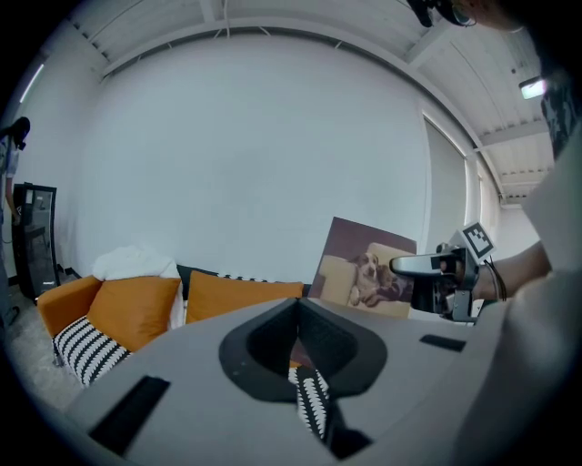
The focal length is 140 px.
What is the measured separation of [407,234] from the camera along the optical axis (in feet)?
2.663

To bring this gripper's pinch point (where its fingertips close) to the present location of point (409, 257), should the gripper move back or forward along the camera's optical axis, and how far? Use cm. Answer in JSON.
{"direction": "forward", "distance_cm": 5.8}

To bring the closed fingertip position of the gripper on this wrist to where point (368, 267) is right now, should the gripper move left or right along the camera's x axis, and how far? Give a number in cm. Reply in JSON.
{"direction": "right", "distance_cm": 10.5}

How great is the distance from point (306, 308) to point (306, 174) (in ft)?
2.289

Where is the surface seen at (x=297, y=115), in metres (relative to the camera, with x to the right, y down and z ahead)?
(0.029, -0.676, 0.650)

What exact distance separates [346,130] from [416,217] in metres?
0.796

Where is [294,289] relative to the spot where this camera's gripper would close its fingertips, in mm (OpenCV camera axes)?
(-2, 207, 482)

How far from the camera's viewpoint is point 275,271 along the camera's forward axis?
0.706m

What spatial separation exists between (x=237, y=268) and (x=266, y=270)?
0.153 m

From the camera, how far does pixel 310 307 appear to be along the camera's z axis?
0.091m

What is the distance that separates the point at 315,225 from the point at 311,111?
2.243 feet

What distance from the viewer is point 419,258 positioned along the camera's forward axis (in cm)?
15.7

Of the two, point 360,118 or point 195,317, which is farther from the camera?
point 360,118

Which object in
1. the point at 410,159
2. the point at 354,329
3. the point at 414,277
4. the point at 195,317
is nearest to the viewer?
the point at 354,329

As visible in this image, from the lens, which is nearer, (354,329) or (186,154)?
(354,329)

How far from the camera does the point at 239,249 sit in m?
0.672

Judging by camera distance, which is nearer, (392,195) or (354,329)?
(354,329)

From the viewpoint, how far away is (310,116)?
0.659m

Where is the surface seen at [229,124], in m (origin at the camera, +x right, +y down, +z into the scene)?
(-0.350, -0.601, 0.607)

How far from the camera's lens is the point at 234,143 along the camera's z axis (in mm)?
622

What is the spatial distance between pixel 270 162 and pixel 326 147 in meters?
0.327

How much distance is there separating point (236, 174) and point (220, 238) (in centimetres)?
33.6

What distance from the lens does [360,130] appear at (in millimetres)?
701

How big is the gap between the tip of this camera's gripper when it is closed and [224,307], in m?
0.533

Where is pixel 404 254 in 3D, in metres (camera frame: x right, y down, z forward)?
(0.182, 0.036, 0.187)

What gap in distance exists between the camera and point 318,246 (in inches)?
28.63

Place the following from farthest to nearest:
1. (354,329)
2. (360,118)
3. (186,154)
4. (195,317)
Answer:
(360,118), (186,154), (195,317), (354,329)
